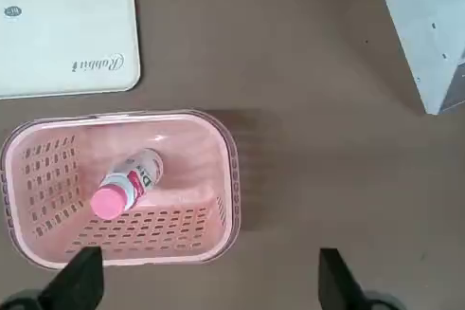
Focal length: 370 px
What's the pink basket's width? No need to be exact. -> Roughly 8 in.
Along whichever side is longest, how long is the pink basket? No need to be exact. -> It comes to about 12 in.
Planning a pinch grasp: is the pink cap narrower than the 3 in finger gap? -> Yes
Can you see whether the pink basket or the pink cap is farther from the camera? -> Farther: the pink basket
